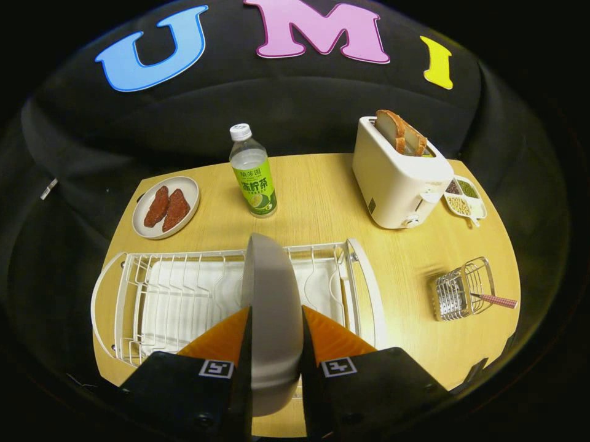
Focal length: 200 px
Along the camera's depth axis, how much farther is the round dish seen at (x=189, y=196) than the cream toaster seen at (x=398, y=178)? No need to be exact. Tell me briefly. 17 cm more distance.
Please compare the spot at pixel (x=246, y=214) and the spot at pixel (x=365, y=265) and say which is nearer to the camera. Tell me briefly. The spot at pixel (x=365, y=265) is closer.
Camera-wise, the bench seen at (x=321, y=202) or the dish rack seen at (x=174, y=301), which is closer? Tell me briefly. Looks like the dish rack.
Now determine: the spot at pixel (x=344, y=234) or the spot at pixel (x=380, y=107), which is farther from the camera? Tell me briefly. That's the spot at pixel (x=380, y=107).
Quick sanity check: the spot at pixel (x=284, y=112) more than 29 cm out from the camera? Return a boolean. true
How far does the spot at pixel (x=429, y=311) lie from the point of view of this shot? No need to be exact. Tell me briefly. 26 cm.
How far back from the lens is the spot at pixel (x=242, y=96)? No need to be exact. Tell me briefly. Approximately 39 cm.
Measure the straight-line distance from the dish rack seen at (x=174, y=301) to the bench seen at (x=321, y=202). No need to be exact. Tell me briefly. Estimated: 37 cm.
